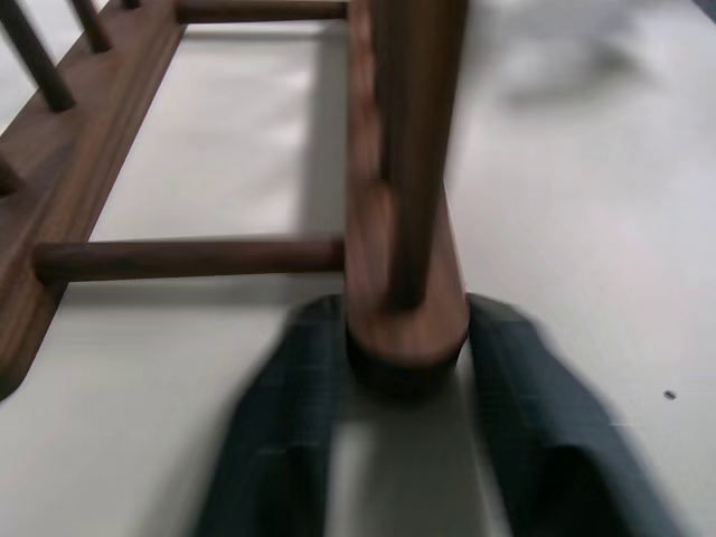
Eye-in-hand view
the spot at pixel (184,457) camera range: 9 cm.
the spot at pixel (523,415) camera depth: 6 cm.
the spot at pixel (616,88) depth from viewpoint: 19 cm.
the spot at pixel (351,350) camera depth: 9 cm.
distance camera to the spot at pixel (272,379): 7 cm.
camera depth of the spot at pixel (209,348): 11 cm.
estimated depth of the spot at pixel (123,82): 14 cm.
